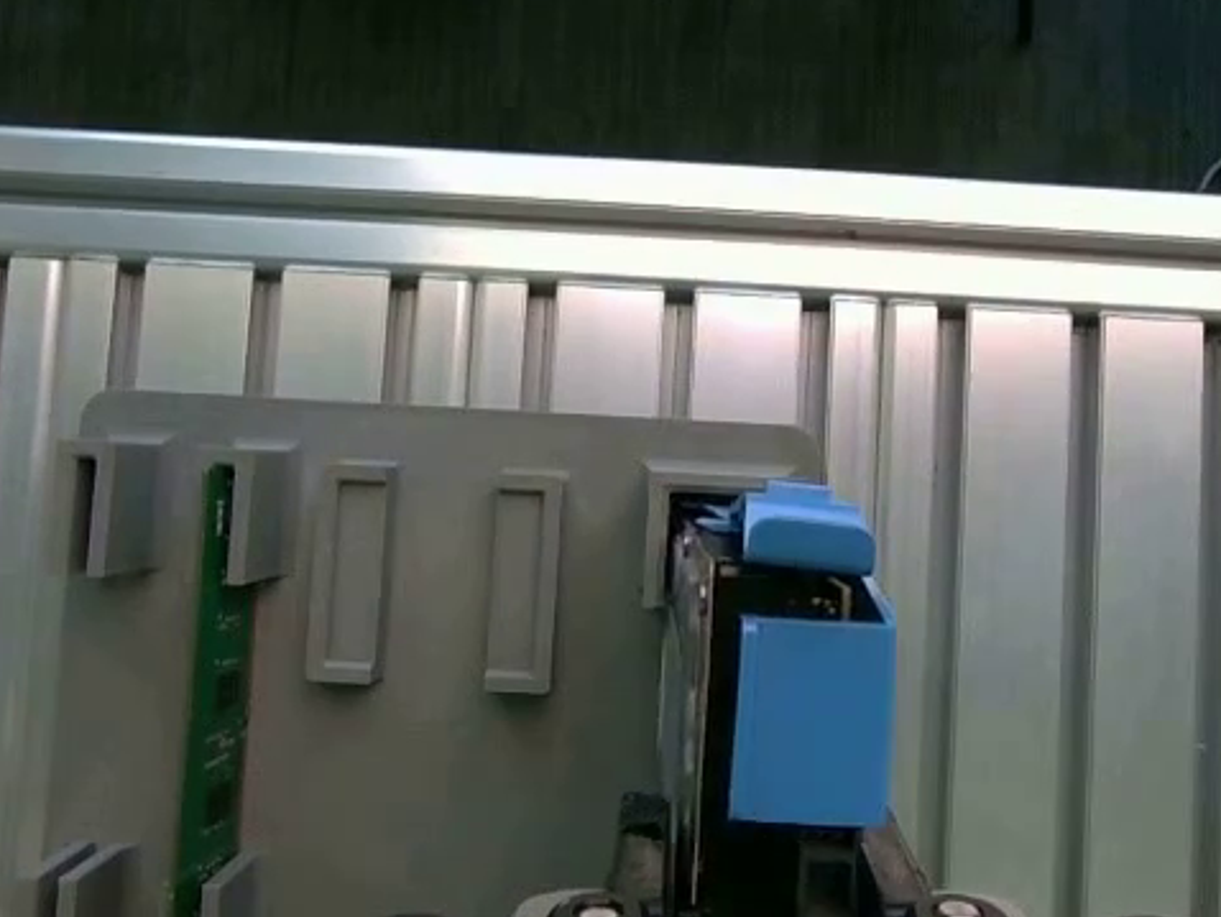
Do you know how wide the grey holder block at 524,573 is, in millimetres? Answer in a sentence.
A grasp on the grey holder block at 524,573 requires a jaw opening of about 18 mm.
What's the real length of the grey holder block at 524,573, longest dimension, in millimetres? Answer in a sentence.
Judging from the image, the grey holder block at 524,573 is about 59 mm long.
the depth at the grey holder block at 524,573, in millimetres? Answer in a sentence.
Relative to the camera, the grey holder block at 524,573 sits at a depth of 270 mm.
